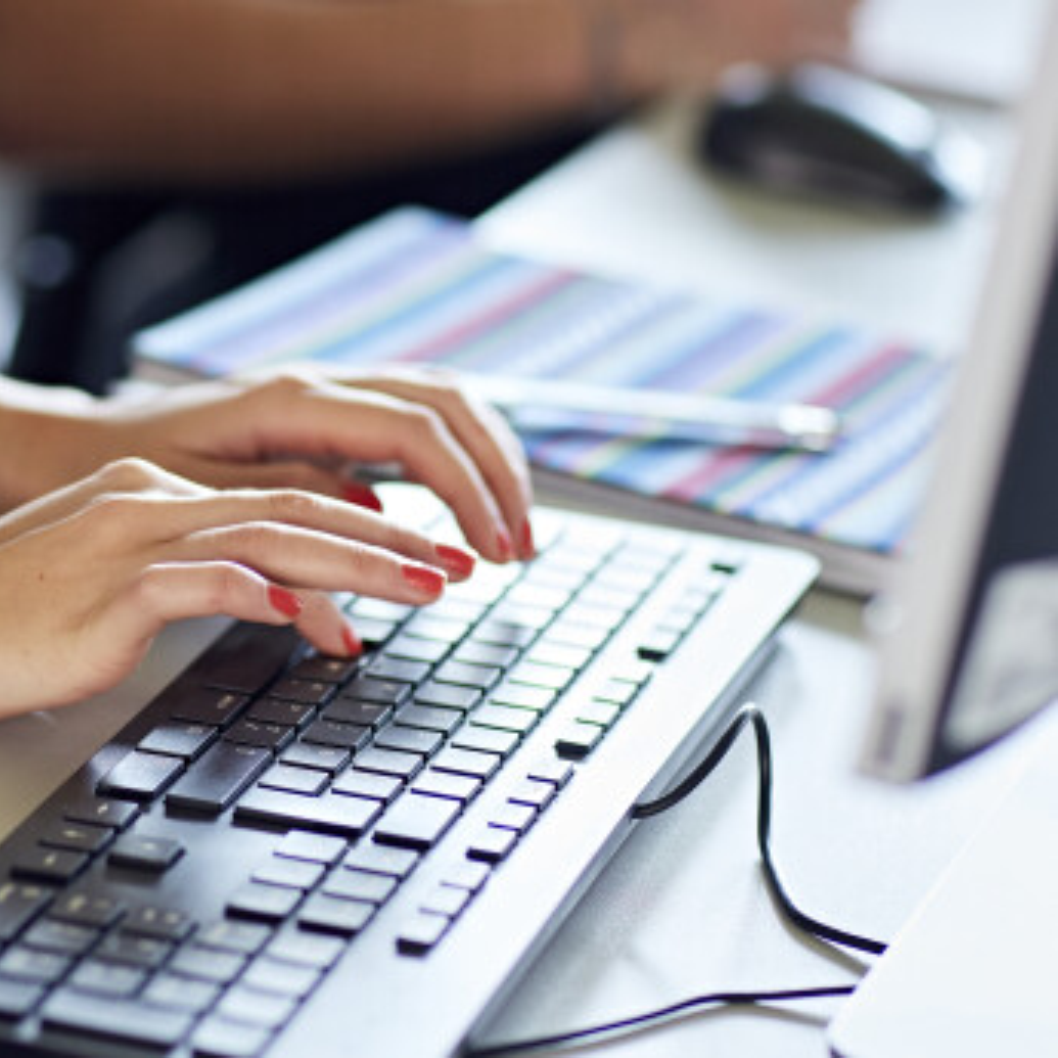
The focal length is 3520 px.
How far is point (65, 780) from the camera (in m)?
0.87
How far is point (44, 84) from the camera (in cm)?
163.0
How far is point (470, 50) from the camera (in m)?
1.54
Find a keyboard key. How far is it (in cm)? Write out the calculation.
Pixel: (118, 1019)
Edge pixels: (44, 1007), (188, 1031)
Size in the image = sqrt((188 - 44)**2 + (1031 - 1007)**2) = 146 px
Real size ~ 3.2 cm
Distance = focal length * real size / size in the image = 3520 * 3.2 / 146 = 77.2 cm
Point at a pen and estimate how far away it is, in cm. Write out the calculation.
Pixel: (657, 412)
Edge pixels: (467, 391), (838, 430)
Size in the image = sqrt((838 - 467)**2 + (430 - 391)**2) = 373 px
Real size ~ 11.8 cm
Distance = focal length * real size / size in the image = 3520 * 11.8 / 373 = 111.4 cm
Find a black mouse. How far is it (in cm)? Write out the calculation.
Pixel: (838, 139)
Edge pixels: (709, 111), (979, 173)
Size in the image = sqrt((979 - 709)**2 + (173 - 111)**2) = 277 px
Real size ~ 11.0 cm
Distance = focal length * real size / size in the image = 3520 * 11.0 / 277 = 139.8 cm
